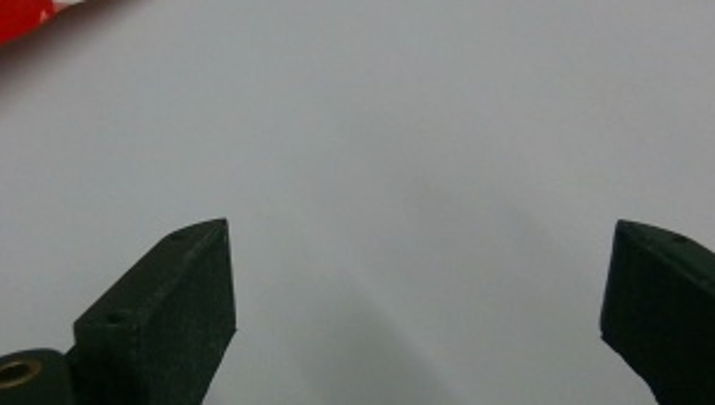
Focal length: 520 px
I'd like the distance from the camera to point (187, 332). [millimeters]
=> Point (187, 332) has a depth from the camera of 78 mm.
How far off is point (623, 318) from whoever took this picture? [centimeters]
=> The z-distance from the camera to point (623, 318) is 9.0 cm.
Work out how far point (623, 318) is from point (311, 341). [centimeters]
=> As the crow flies, point (623, 318) to point (311, 341) is 8.1 cm.
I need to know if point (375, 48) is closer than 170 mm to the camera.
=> no
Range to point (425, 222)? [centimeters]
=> The camera is separated from point (425, 222) by 17.2 cm.
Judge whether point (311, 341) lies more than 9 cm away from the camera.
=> yes
